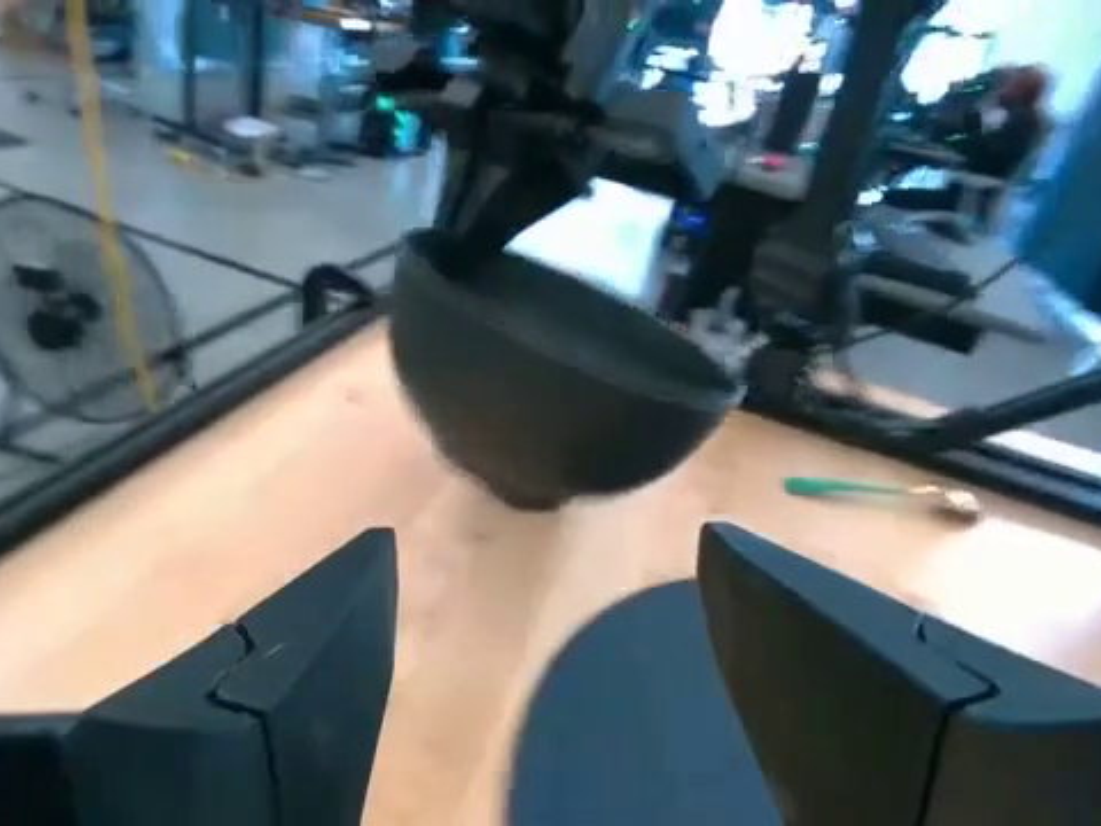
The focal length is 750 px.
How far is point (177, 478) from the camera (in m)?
0.454
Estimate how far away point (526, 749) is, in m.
0.332
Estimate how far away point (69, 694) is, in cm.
31.6
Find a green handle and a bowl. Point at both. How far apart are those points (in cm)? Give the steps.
Green handle: pixel (801, 485), depth: about 58.4 cm
Bowl: pixel (567, 398), depth: about 24.7 cm
Offset across the image: about 23.5 cm
Depth offset = 58.4 - 24.7 = 33.7 cm
Distance = sqrt(offset across the image^2 + depth offset^2) = sqrt(23.5^2 + 33.7^2) = 41.1 cm
